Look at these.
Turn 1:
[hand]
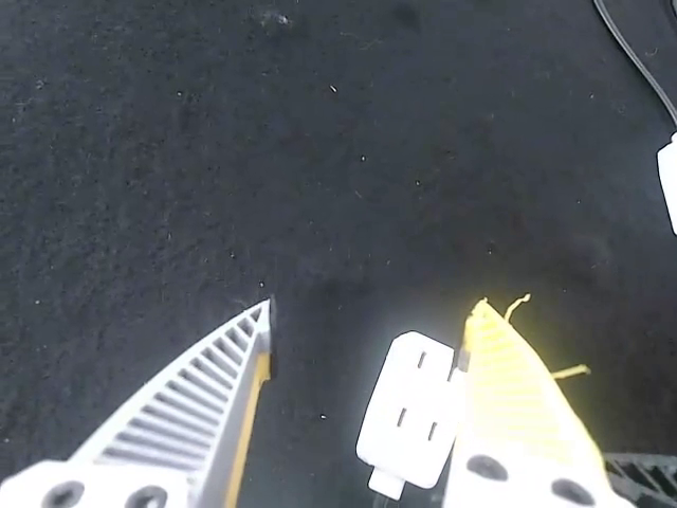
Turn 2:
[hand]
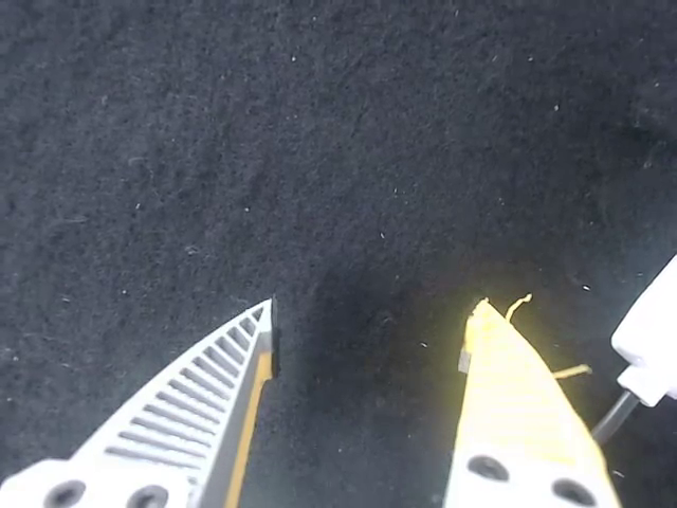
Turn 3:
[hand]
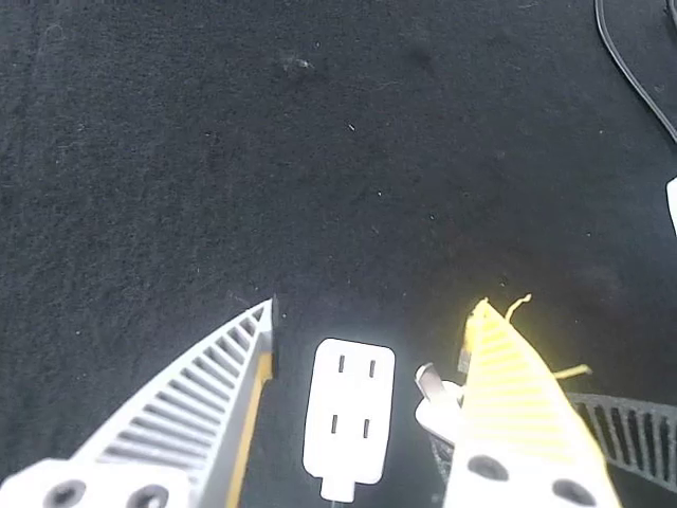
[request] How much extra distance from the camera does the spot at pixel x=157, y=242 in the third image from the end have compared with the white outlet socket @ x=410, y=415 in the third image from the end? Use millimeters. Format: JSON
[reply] {"answer_mm": 25}
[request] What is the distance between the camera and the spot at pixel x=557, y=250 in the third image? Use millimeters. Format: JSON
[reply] {"answer_mm": 240}
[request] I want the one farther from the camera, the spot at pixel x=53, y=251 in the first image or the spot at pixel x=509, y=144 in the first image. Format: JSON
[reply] {"answer": "spot at pixel x=509, y=144 in the first image"}
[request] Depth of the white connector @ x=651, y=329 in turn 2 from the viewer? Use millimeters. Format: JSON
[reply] {"answer_mm": 140}
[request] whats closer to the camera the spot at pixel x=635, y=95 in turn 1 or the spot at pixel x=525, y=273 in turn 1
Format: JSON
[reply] {"answer": "spot at pixel x=525, y=273 in turn 1"}
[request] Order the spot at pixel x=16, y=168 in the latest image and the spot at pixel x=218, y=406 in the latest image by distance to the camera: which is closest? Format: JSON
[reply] {"answer": "spot at pixel x=218, y=406 in the latest image"}
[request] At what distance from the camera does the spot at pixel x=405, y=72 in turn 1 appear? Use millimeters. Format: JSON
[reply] {"answer_mm": 248}
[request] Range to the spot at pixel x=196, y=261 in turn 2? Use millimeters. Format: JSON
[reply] {"answer_mm": 145}
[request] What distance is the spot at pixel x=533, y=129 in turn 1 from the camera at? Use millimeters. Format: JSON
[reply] {"answer_mm": 247}
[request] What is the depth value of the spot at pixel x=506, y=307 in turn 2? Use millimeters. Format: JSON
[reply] {"answer_mm": 148}
